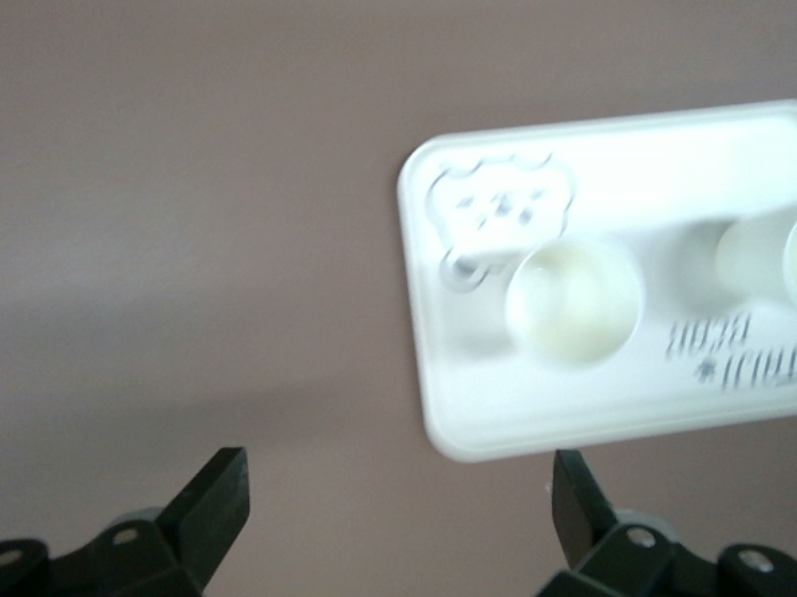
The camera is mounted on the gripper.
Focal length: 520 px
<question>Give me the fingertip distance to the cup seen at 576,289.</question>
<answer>241 millimetres.</answer>
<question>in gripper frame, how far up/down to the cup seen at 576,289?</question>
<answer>38 millimetres up.</answer>
